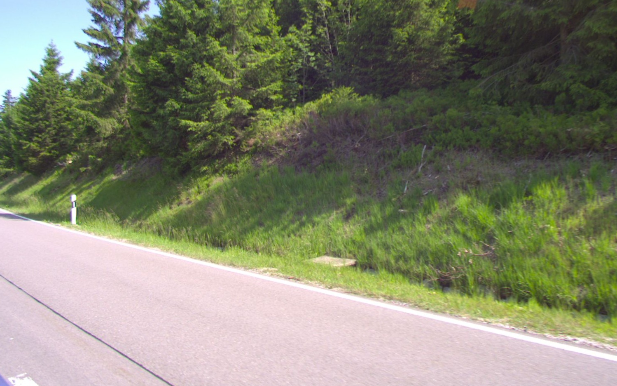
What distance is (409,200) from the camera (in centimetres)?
886

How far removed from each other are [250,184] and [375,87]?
6.39m

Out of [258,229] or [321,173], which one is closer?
[258,229]

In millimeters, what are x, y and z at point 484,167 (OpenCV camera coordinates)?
(3747, -523, 8693)

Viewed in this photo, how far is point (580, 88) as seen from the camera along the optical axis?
915cm

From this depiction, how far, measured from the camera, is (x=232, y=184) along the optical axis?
13367 millimetres

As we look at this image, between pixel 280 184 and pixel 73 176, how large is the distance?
77.7 ft

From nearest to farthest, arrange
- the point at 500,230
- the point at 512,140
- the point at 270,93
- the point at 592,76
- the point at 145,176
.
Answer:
1. the point at 500,230
2. the point at 512,140
3. the point at 592,76
4. the point at 270,93
5. the point at 145,176

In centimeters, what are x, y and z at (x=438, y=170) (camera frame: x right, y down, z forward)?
(295, -50, 931)

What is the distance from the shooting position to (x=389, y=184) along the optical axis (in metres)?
9.74

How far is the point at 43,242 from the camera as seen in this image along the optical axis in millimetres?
10449

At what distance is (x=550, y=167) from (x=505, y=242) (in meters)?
2.06

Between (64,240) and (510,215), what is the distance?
418 inches

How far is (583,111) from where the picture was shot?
347 inches

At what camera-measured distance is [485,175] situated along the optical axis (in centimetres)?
856

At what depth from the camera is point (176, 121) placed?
1516 centimetres

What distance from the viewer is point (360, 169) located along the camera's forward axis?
422 inches

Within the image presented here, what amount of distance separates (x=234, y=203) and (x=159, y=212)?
371 centimetres

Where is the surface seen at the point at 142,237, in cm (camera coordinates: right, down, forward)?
(-476, 122, 1192)

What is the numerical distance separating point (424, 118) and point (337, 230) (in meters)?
3.91

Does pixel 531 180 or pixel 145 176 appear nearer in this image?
pixel 531 180

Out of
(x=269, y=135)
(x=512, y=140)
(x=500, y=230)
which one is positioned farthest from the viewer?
(x=269, y=135)

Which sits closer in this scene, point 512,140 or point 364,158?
point 512,140
